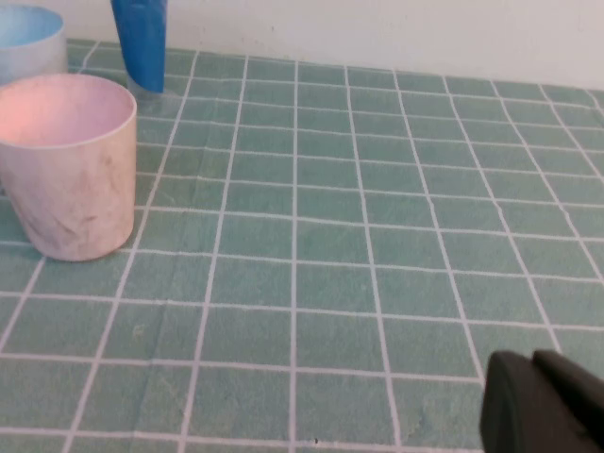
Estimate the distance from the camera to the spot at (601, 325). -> 320 mm.
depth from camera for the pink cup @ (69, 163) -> 258 mm.
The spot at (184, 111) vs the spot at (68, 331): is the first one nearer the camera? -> No.
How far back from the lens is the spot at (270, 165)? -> 399 mm.
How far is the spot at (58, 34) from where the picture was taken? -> 329 mm.
